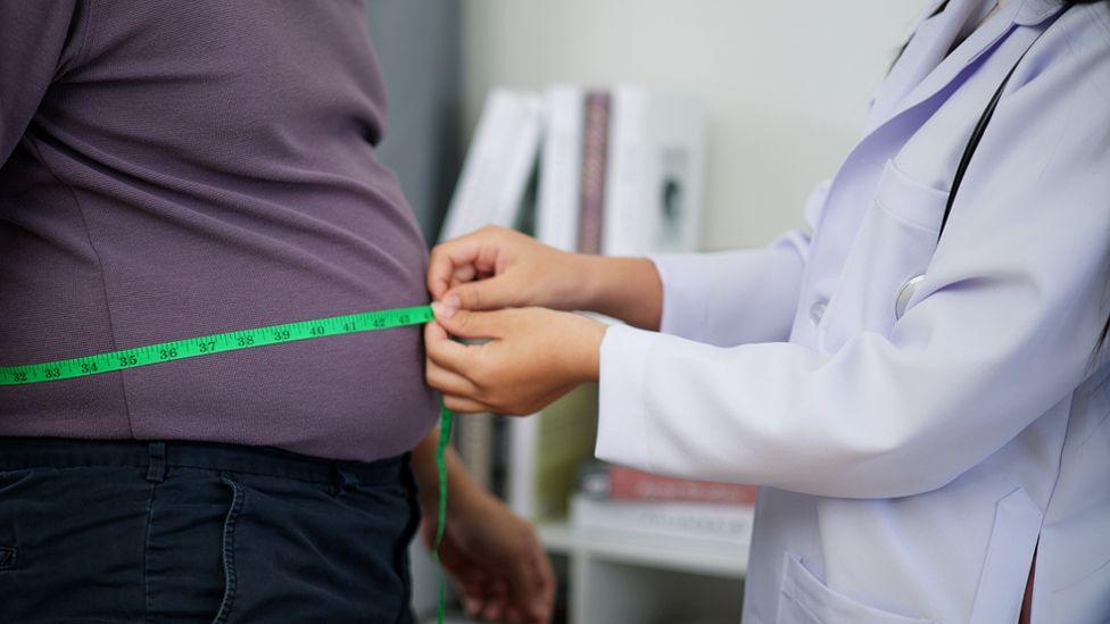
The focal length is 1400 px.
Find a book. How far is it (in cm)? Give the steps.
Position in the image: (664, 520)
Edges: (571, 510), (751, 524)
Size in the image = √((751 − 571)² + (524 − 510)²) = 181 px
Actual size ≈ 20.1 cm
Depth = focal length × actual size / size in the image = 1400 × 20.1 / 181 = 155.5 cm
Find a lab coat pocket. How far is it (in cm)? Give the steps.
Position in the image: (884, 259)
Edges: (834, 350), (920, 182)
Size in the image = √((920 − 834)² + (350 − 182)²) = 189 px
Actual size ≈ 12.7 cm
Depth = focal length × actual size / size in the image = 1400 × 12.7 / 189 = 94.1 cm
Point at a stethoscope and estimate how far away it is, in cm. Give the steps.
Position in the image: (960, 174)
Edges: (896, 317), (1046, 26)
Size in the image = √((1046 − 896)² + (317 − 26)²) = 327 px
Actual size ≈ 21.5 cm
Depth = focal length × actual size / size in the image = 1400 × 21.5 / 327 = 92.0 cm
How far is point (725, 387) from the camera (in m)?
0.929
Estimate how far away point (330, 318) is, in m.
0.959
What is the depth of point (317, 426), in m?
0.942
